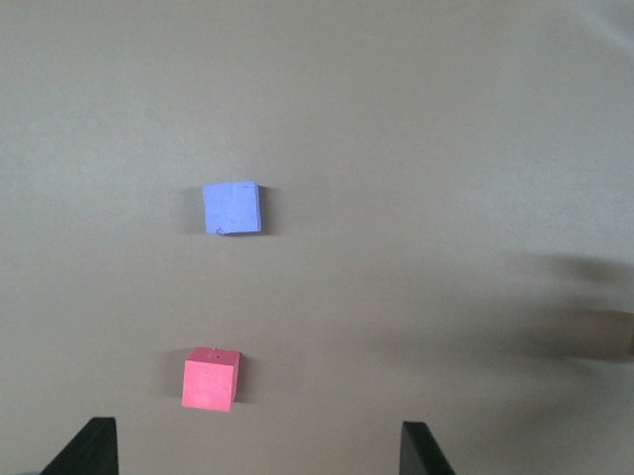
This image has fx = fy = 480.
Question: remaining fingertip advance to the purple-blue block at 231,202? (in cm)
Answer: It's 41.3 centimetres.

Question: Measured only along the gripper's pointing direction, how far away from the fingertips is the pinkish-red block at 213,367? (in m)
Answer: 0.415 metres.

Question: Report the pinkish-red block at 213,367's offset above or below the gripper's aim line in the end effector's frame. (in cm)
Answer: Shift 9.7 centimetres down.

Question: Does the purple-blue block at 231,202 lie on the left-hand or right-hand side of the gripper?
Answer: Left, judging by the image.

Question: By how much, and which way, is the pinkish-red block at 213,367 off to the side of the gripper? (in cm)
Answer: Estimate: 8.4 centimetres left.

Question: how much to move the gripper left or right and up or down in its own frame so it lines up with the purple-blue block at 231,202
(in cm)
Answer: Go 5.9 centimetres left and 10.2 centimetres up.

